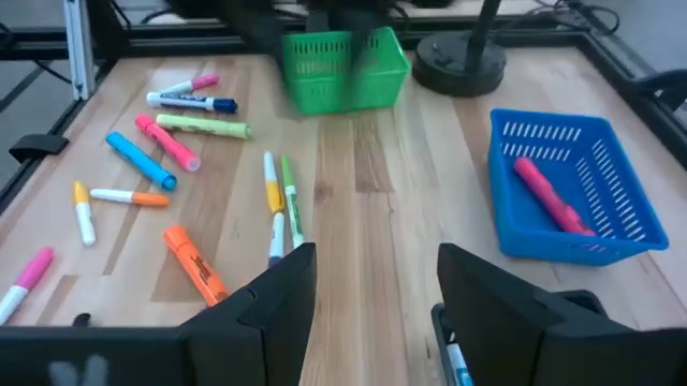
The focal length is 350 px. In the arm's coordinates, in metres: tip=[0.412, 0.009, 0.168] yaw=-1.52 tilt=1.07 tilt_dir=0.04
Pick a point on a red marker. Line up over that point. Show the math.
Red marker: pixel (569, 220)
Where the gripper would land: below the image
Error right in the image ~ 0.196 m
Error up in the image ~ 0.130 m
Image right, in the arm's axes = (cos(yaw), sin(yaw)) = (cos(-1.52), sin(-1.52)) = (0.051, -0.999)
Image up, in the arm's axes = (-sin(yaw), cos(yaw)) = (0.999, 0.051)
Move = error right * image right + error up * image up = 0.196 * (0.051, -0.999) + 0.130 * (0.999, 0.051) = (0.140, -0.189) m
Target = tip + move = (0.412, 0.009) + (0.140, -0.189) = (0.552, -0.180) m
Length of the move = sqrt(0.140**2 + (-0.189)**2) = 0.235 m
Already lined up (within 0.02 m)? 0.235 >= 0.02, so no
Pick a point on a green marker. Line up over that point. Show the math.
Green marker: pixel (290, 187)
Where the gripper would land: below the image
Error right in the image ~ -0.063 m
Error up in the image ~ 0.180 m
Image right, in the arm's axes = (cos(yaw), sin(yaw)) = (cos(-1.52), sin(-1.52)) = (0.051, -0.999)
Image up, in the arm's axes = (-sin(yaw), cos(yaw)) = (0.999, 0.051)
Move = error right * image right + error up * image up = -0.063 * (0.051, -0.999) + 0.180 * (0.999, 0.051) = (0.177, 0.072) m
Target = tip + move = (0.412, 0.009) + (0.177, 0.072) = (0.589, 0.081) m
Length of the move = sqrt(0.177**2 + 0.072**2) = 0.191 m
Already lined up (within 0.02 m)? 0.191 >= 0.02, so no
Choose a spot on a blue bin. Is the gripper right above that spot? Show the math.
Blue bin: pixel (569, 143)
Where the gripper would land: below the image
Error right in the image ~ 0.230 m
Error up in the image ~ 0.223 m
Image right, in the arm's axes = (cos(yaw), sin(yaw)) = (cos(-1.52), sin(-1.52)) = (0.051, -0.999)
Image up, in the arm's axes = (-sin(yaw), cos(yaw)) = (0.999, 0.051)
Move = error right * image right + error up * image up = 0.230 * (0.051, -0.999) + 0.223 * (0.999, 0.051) = (0.235, -0.218) m
Target = tip + move = (0.412, 0.009) + (0.235, -0.218) = (0.647, -0.209) m
Length of the move = sqrt(0.235**2 + (-0.218)**2) = 0.321 m
Lined up (within 0.02 m)? 0.321 >= 0.02, so no
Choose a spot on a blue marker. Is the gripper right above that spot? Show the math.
Blue marker: pixel (127, 149)
Where the gripper would land: below the image
Error right in the image ~ -0.250 m
Error up in the image ~ 0.233 m
Image right, in the arm's axes = (cos(yaw), sin(yaw)) = (cos(-1.52), sin(-1.52)) = (0.051, -0.999)
Image up, in the arm's axes = (-sin(yaw), cos(yaw)) = (0.999, 0.051)
Move = error right * image right + error up * image up = -0.250 * (0.051, -0.999) + 0.233 * (0.999, 0.051) = (0.220, 0.262) m
Target = tip + move = (0.412, 0.009) + (0.220, 0.262) = (0.632, 0.271) m
Length of the move = sqrt(0.220**2 + 0.262**2) = 0.342 m
Lined up (within 0.02 m)? 0.342 >= 0.02, so no
